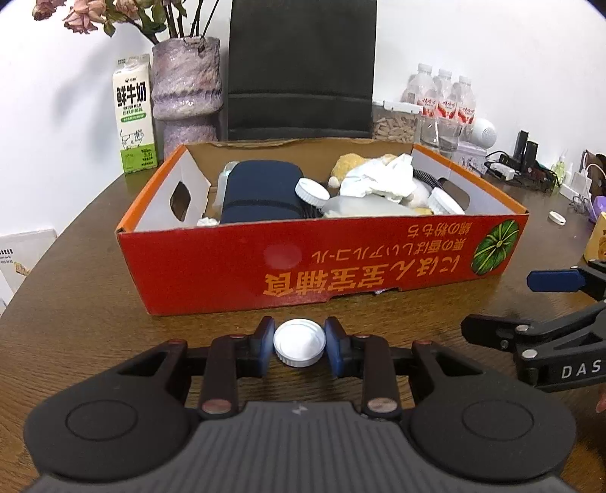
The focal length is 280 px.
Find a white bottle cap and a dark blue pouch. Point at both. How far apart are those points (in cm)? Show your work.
White bottle cap: at (299, 346), depth ≈ 14.2 cm
Dark blue pouch: at (261, 191), depth ≈ 23.3 cm
Difference in the image plane ≈ 10.6 cm
Depth difference = 23.3 − 14.2 = 9.1 cm
Straight-line distance = √(difference in the image plane² + depth difference²) = √(10.6² + 9.1²) = 14.0 cm
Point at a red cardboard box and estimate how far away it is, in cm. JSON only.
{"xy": [265, 262], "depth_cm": 16.7}
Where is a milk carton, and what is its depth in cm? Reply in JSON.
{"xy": [134, 114], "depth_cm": 41.1}
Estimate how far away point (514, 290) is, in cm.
21.6
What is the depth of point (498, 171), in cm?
54.2
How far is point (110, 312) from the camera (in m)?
0.182
